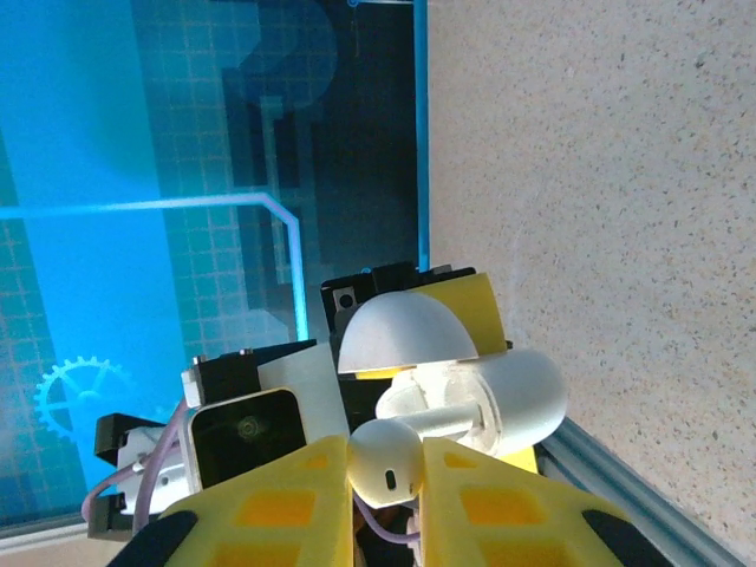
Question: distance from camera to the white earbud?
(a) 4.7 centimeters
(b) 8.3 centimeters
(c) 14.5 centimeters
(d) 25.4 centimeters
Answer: b

